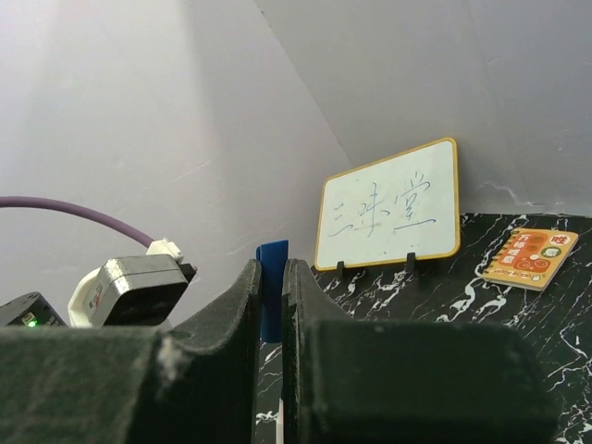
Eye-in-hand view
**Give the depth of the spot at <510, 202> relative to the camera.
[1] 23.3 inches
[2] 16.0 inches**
1

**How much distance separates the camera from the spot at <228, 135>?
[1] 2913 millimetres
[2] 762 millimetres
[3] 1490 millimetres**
2

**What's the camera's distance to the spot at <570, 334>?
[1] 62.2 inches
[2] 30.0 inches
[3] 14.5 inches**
3

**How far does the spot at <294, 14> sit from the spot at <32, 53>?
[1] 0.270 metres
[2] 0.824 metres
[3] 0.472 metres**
3

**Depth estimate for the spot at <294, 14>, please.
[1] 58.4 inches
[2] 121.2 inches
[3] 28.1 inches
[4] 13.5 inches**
3

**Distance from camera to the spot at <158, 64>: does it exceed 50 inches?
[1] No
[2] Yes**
1

